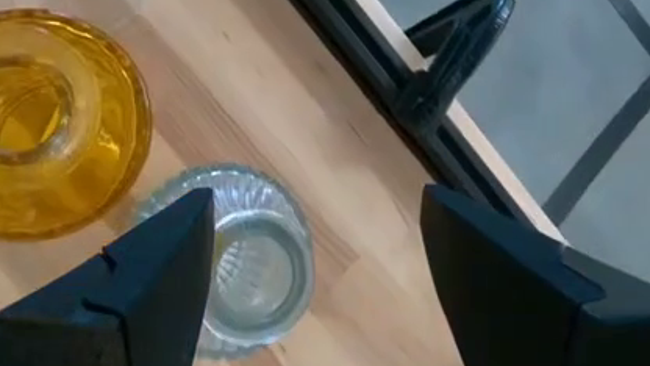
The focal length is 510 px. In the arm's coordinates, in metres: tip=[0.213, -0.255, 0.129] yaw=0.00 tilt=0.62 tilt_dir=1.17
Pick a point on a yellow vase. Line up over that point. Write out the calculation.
Yellow vase: at (24, 111)
Spot straight below the gripper: (215, 216)
Gap right in the picture: about -0.070 m
Gap up in the picture: about 0.026 m
Picture right, in the arm's axes = (cos(yaw), sin(yaw)) = (cos(0.00), sin(0.00)) = (1.000, 0.000)
Picture up, in the arm's axes = (-sin(yaw), cos(yaw)) = (0.000, 1.000)
Move = gap right * picture right + gap up * picture up = -0.070 * (1.000, 0.000) + 0.026 * (0.000, 1.000) = (-0.070, 0.026) m
New position = tip + move = (0.213, -0.255) + (-0.070, 0.026) = (0.143, -0.229) m
Distance to move = sqrt((-0.070)^2 + 0.026^2) = 0.075 m
Lined up before moving (within 0.02 m)? 0.075 >= 0.02, so no
